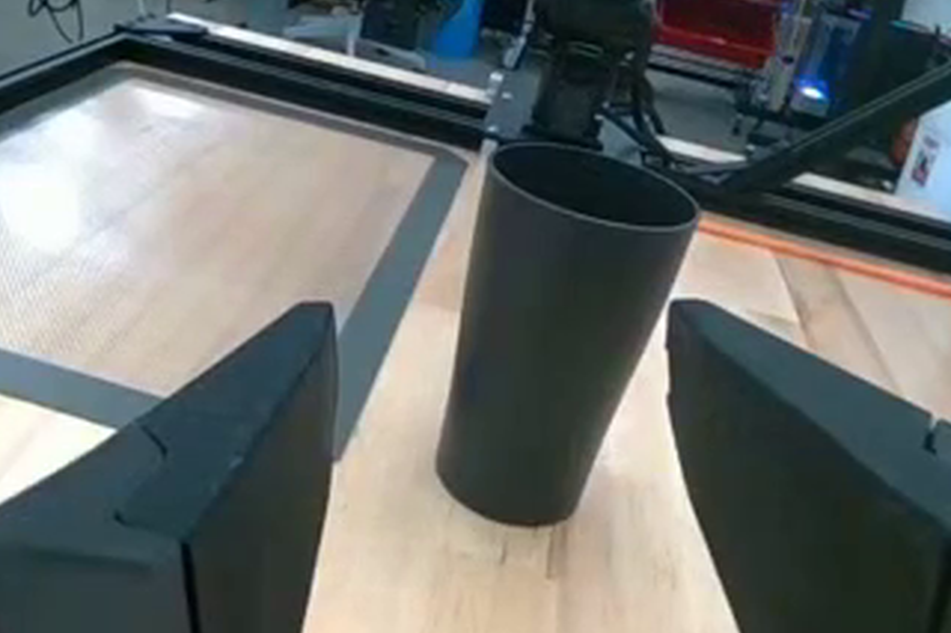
Moving straight along its axis, the tool tip reaches the level of the tall black cylindrical cup at (560, 331) after 193 mm.
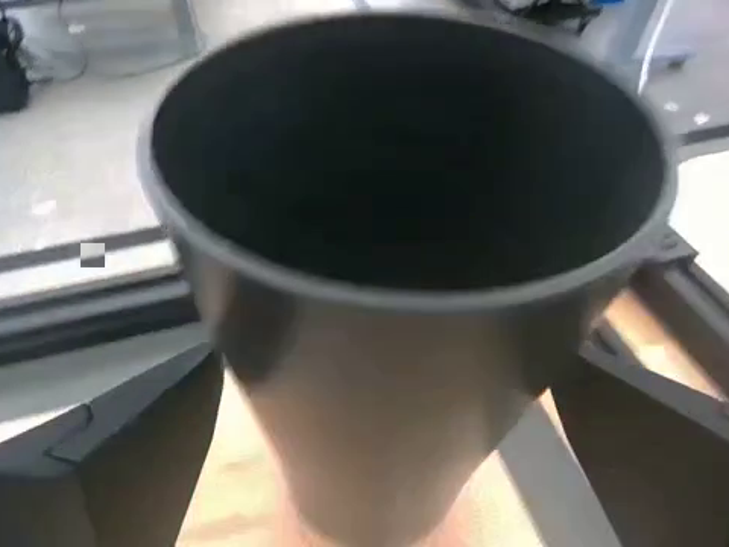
Moving straight along its axis, the tool tip reaches the level of the dark cup at (394, 228) after 34 mm.
